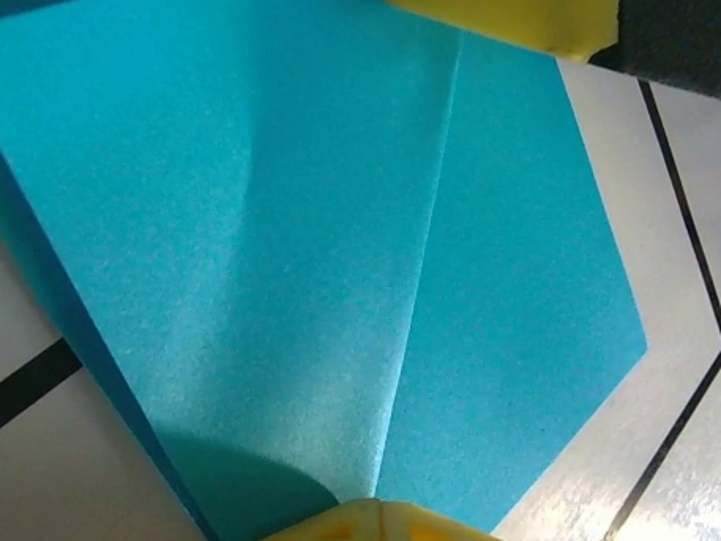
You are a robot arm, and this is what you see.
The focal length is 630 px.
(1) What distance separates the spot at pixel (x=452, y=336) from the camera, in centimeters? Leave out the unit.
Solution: 10.5
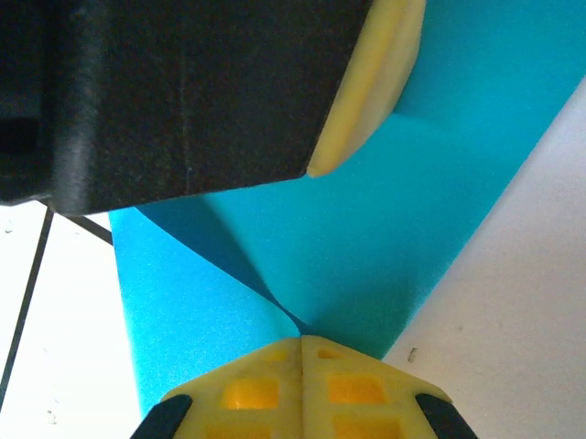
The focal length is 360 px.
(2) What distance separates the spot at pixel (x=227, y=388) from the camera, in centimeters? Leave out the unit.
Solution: 6.9
